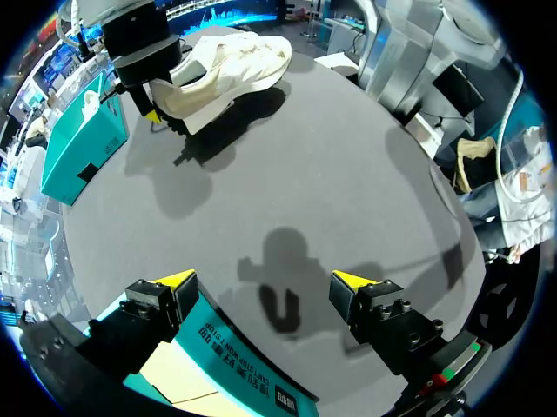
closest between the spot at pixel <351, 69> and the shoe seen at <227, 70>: The shoe seen at <227, 70>.
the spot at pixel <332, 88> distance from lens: 40.2 centimetres.
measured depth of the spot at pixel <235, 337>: 23.9 centimetres.
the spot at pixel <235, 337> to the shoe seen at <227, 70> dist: 41.3 centimetres.
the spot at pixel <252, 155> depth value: 33.9 centimetres.
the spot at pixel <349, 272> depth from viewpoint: 28.3 centimetres.
